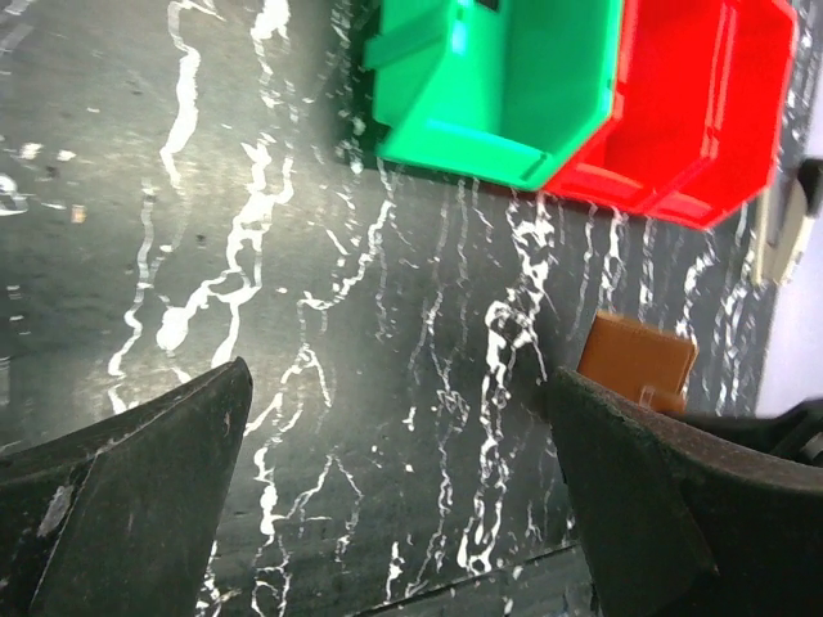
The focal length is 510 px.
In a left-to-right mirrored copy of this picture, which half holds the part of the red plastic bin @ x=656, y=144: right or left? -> left
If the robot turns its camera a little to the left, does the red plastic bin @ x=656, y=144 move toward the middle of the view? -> no
